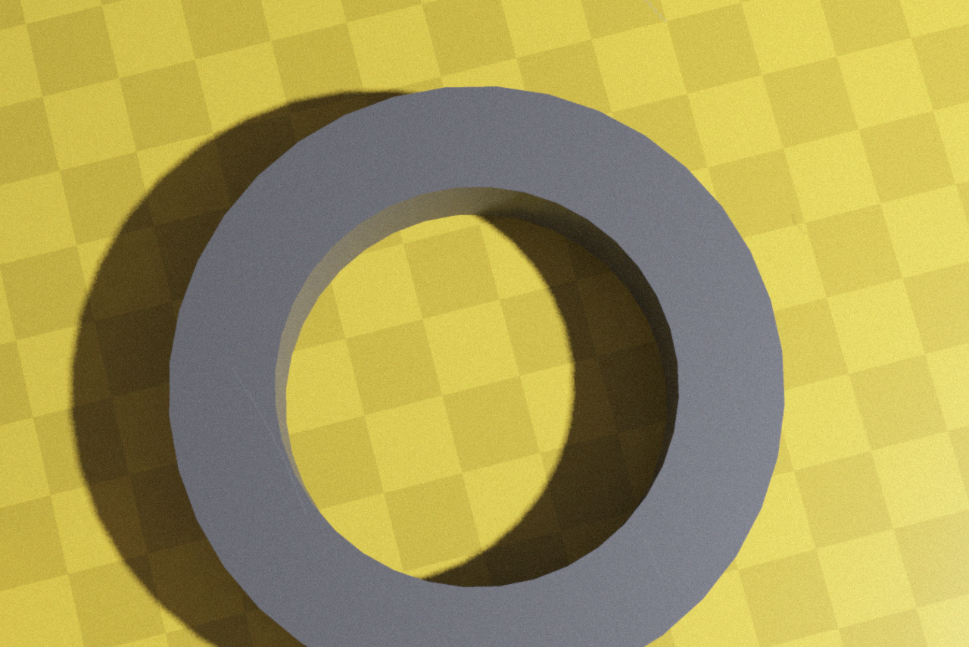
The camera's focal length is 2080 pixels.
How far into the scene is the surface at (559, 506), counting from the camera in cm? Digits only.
41.1
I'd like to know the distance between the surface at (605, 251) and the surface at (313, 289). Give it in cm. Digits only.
5.8
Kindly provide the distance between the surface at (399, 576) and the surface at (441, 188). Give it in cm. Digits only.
7.4
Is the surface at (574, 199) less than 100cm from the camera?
Yep.
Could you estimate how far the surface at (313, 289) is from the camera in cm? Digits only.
40.7
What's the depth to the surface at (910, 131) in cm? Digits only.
42.5
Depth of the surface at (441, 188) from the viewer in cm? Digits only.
39.7
